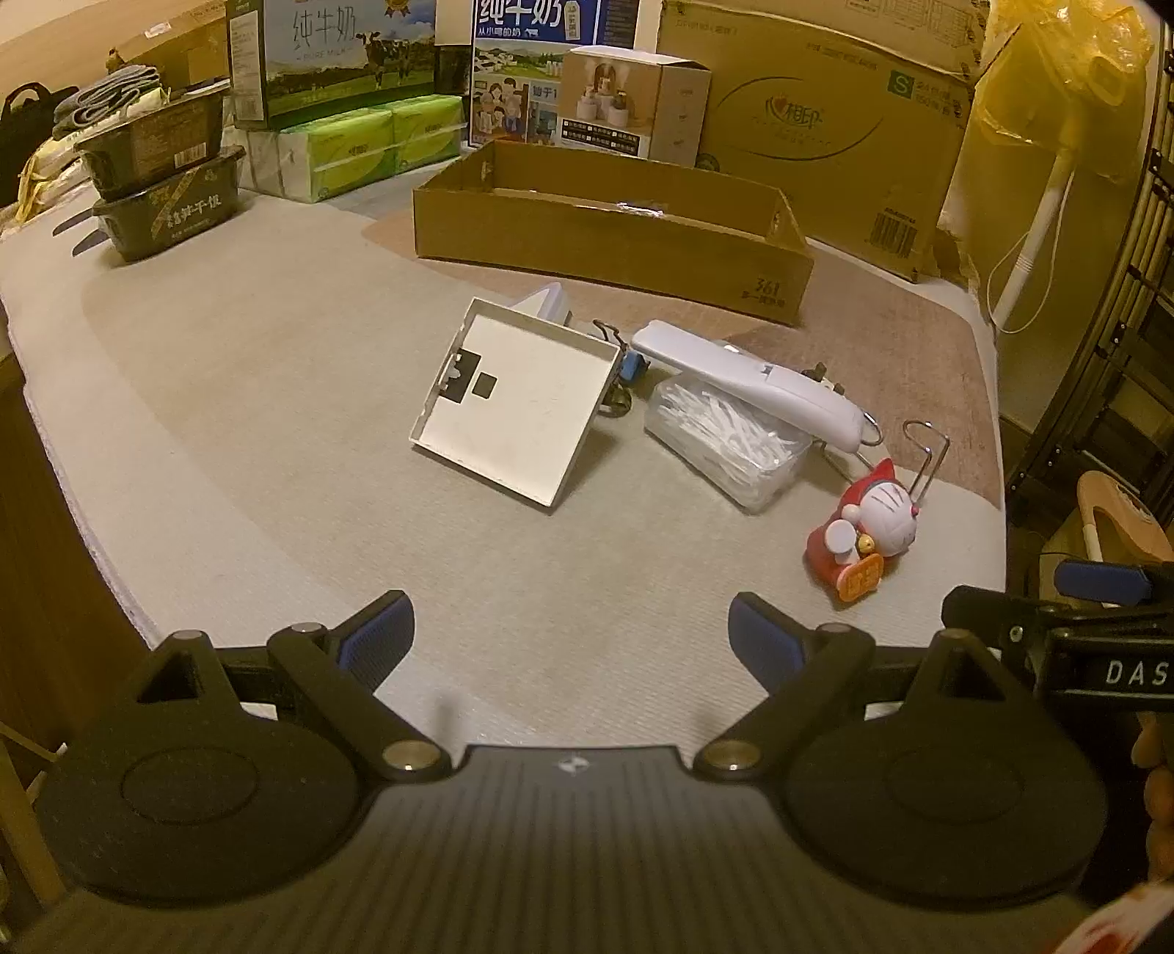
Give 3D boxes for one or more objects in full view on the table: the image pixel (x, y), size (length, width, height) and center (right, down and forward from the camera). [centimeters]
1. red white cat figurine: [874, 522]; [6.3, 4.3, 4.2]; [14.1, 3.2, 25.4] cm

